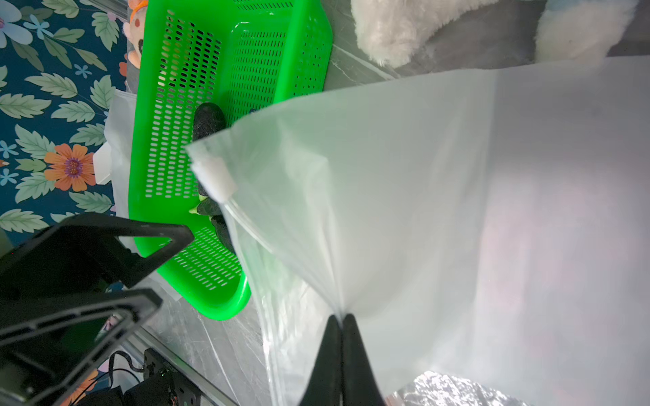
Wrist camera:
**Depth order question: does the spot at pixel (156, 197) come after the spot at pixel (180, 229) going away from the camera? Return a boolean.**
true

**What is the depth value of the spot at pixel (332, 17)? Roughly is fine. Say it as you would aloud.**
twenty-eight centimetres

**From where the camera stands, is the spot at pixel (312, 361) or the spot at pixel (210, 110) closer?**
the spot at pixel (312, 361)

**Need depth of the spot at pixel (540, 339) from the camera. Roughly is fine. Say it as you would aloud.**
seventeen centimetres

